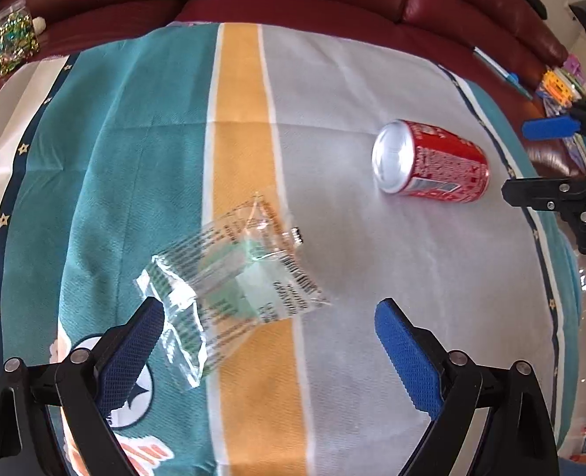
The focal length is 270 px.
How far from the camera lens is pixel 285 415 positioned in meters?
0.131

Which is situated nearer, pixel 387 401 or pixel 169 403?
pixel 169 403

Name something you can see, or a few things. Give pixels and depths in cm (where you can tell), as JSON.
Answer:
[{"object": "clear wrapper", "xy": [227, 280]}, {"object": "striped cloth", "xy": [363, 74], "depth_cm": 28.0}]

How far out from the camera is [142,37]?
263 millimetres

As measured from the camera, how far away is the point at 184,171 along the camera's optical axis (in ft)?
0.588

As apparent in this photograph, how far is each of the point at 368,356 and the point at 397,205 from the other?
11.8cm

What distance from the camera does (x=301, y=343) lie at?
0.498ft

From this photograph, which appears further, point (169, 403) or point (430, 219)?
point (430, 219)

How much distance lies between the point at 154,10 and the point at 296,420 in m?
0.780

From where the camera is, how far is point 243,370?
13.6cm

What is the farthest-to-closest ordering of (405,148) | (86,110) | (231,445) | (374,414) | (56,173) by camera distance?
(86,110) > (56,173) > (405,148) > (374,414) > (231,445)

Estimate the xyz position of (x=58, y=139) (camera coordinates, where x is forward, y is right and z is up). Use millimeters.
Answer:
(196, -253, 107)

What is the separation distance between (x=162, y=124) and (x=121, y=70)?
176mm

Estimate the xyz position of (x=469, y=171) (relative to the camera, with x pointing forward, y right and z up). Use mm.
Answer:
(170, 136, 48)

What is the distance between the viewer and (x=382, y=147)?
187 mm

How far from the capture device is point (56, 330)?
5.60 inches

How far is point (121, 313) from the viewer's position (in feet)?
0.440

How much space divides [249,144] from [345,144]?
0.082 metres
